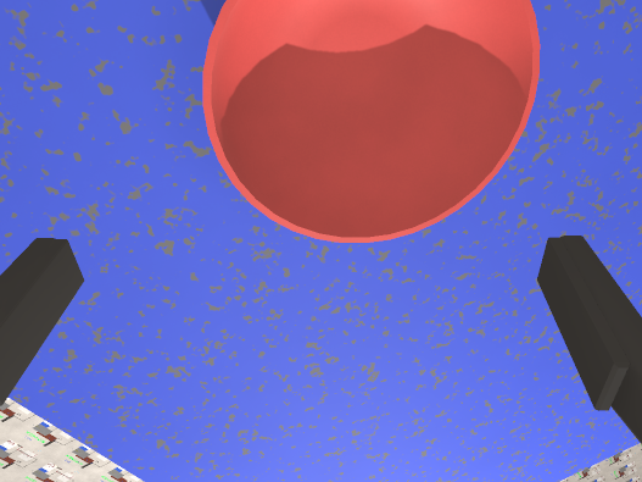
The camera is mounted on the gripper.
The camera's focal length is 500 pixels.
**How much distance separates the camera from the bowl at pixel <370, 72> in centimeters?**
About 21.7 cm

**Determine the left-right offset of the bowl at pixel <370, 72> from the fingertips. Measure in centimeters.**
1.7 cm to the right

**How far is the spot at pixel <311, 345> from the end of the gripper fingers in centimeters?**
About 21.8 cm

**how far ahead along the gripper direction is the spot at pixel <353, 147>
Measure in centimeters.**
About 13.5 cm

